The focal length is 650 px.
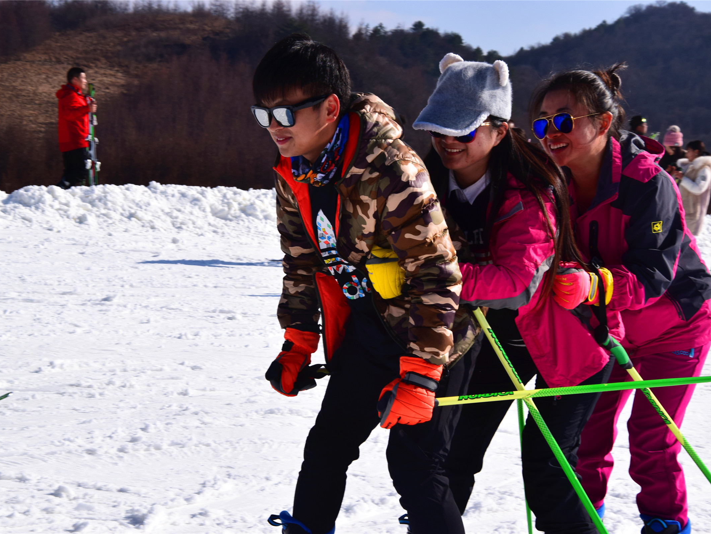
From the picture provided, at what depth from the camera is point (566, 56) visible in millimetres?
61597

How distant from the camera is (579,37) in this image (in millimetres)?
64518

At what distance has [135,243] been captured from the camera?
850 cm

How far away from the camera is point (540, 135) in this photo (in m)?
2.06

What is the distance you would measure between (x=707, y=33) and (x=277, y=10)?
147 feet

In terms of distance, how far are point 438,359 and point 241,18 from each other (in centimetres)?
3535

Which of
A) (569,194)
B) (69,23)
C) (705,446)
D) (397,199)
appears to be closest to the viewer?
(397,199)

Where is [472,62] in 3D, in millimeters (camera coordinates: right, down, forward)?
(335, -584, 1859)

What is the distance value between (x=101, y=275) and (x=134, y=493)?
179 inches

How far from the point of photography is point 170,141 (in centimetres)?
1991

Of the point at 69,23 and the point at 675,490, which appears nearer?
the point at 675,490

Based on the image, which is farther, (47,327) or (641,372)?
(47,327)

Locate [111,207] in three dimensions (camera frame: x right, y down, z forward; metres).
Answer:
(-3.66, -0.89, 9.61)

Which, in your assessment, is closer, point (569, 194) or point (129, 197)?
point (569, 194)

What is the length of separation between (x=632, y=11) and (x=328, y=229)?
253 ft

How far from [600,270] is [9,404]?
2.86m

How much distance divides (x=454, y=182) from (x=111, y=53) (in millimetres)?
30938

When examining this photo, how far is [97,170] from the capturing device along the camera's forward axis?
1082 cm

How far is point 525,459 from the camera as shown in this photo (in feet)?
6.45

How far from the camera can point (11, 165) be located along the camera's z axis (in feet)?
53.0

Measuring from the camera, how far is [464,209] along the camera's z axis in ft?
6.22

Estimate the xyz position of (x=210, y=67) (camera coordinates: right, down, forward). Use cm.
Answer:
(-599, -821, 2651)

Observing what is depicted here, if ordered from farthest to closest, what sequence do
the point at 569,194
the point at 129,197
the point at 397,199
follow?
the point at 129,197 > the point at 569,194 > the point at 397,199
